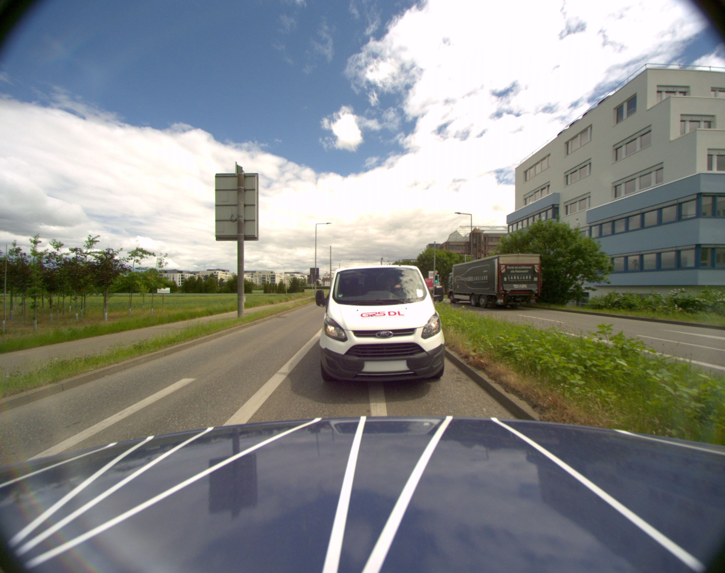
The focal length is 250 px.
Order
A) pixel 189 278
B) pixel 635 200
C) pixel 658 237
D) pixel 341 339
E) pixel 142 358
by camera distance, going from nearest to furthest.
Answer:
1. pixel 341 339
2. pixel 142 358
3. pixel 658 237
4. pixel 635 200
5. pixel 189 278

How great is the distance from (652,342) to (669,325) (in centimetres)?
406

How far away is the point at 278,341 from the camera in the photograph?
7962 mm

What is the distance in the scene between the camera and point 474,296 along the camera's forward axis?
67.3 feet

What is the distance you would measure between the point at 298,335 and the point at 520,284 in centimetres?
1258

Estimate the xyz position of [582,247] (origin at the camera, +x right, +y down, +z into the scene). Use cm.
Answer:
(1300, -248, 1514)

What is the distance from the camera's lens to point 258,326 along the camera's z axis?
11285mm

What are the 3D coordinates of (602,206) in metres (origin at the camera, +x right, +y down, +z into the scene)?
(23.87, -8.32, 25.47)

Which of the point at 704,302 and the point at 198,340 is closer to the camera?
the point at 198,340

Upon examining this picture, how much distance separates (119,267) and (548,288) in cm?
2713

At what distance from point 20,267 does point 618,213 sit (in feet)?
155

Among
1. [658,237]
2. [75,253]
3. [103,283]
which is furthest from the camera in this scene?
[658,237]

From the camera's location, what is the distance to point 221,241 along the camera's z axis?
13249 millimetres

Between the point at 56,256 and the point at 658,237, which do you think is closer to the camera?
the point at 56,256

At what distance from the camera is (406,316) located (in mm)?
3749

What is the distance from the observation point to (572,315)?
1353 cm

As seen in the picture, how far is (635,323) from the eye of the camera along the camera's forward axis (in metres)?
10.7

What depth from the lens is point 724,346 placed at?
21.6ft

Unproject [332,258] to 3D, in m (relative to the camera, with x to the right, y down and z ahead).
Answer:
(-7.24, -7.16, 58.40)

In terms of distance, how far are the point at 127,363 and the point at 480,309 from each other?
688 inches

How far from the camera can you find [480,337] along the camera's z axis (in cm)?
566

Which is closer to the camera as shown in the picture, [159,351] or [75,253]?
[159,351]

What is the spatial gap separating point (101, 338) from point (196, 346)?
8639 millimetres
